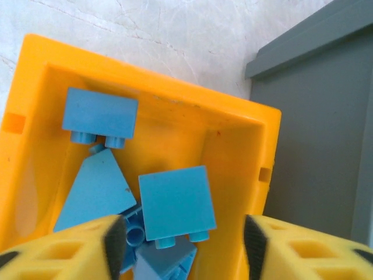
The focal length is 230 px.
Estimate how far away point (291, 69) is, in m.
0.14
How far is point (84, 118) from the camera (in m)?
0.10
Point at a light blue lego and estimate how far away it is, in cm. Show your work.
Location: (175, 203)
Opposite edges: (143, 212), (212, 201)
Span in the image = √((212 − 143)² + (212 − 201)²) = 70 px
Real span ≈ 3.4 cm
Distance from the camera = focal length × real span / span in the image = 230 × 3.4 / 70 = 11.2 cm
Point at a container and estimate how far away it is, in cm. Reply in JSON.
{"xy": [233, 152], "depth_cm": 14.0}
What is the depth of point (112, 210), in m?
0.14
